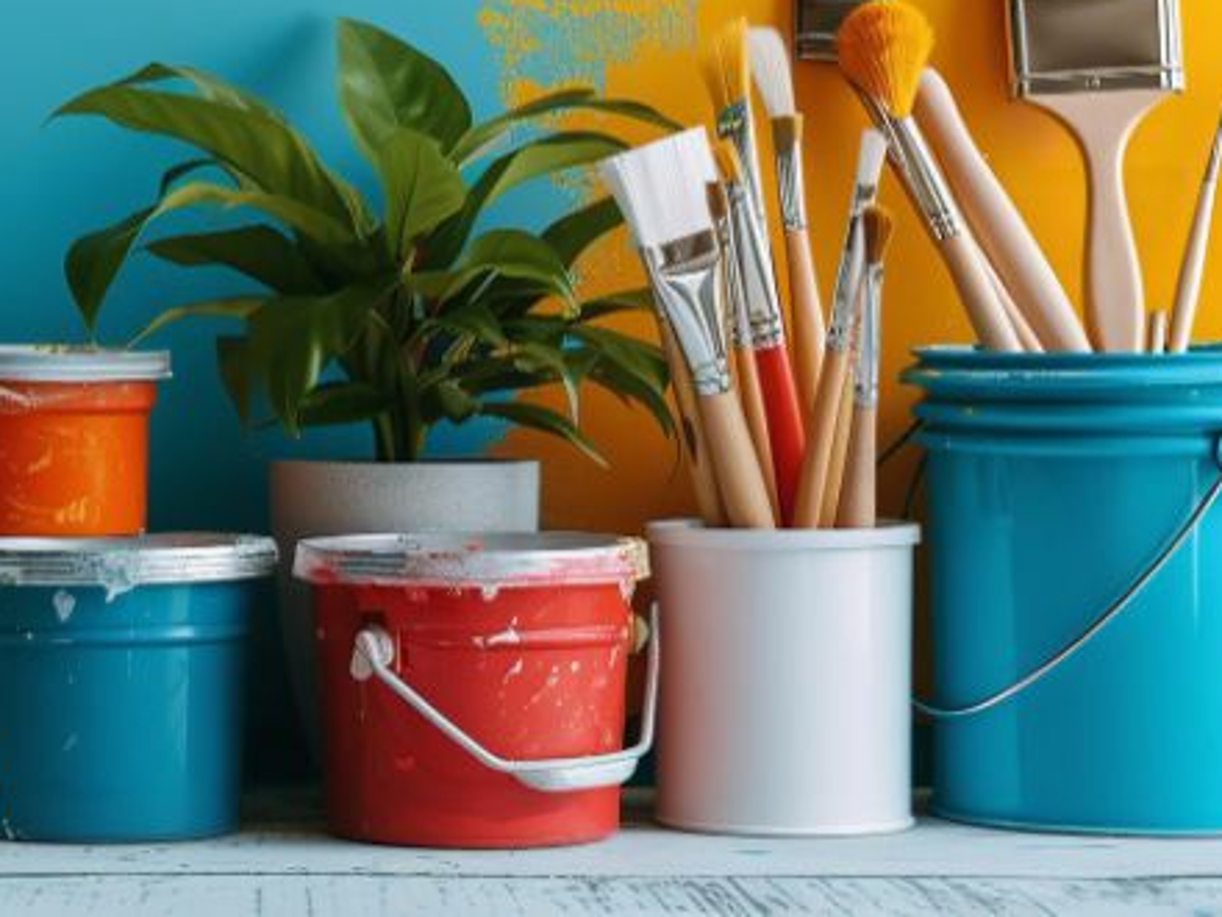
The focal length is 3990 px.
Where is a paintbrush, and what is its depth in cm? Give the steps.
Location: (754, 254)
Edge pixels: (726, 26), (781, 509)
Span in pixels = √((781 - 726)² + (509 - 26)²) = 486 px
Actual span ≈ 16.7 cm
Distance = focal length · actual span / span in pixels = 3990 · 16.7 / 486 = 137.1 cm
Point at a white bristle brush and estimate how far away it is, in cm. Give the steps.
Location: (692, 298)
Edge pixels: (654, 143), (751, 526)
Span in pixels = √((751 - 654)² + (526 - 143)²) = 395 px
Actual span ≈ 13.2 cm
Distance = focal length · actual span / span in pixels = 3990 · 13.2 / 395 = 133.3 cm
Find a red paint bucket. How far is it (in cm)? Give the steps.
Location: (476, 684)
Edge pixels: (317, 643), (654, 729)
Span in pixels = √((654 - 317)² + (729 - 643)²) = 348 px
Actual span ≈ 11.2 cm
Distance = focal length · actual span / span in pixels = 3990 · 11.2 / 348 = 128.4 cm
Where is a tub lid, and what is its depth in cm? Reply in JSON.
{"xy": [98, 559], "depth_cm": 128.4}
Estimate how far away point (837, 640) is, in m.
1.330
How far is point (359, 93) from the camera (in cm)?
143.0
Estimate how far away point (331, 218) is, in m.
1.384
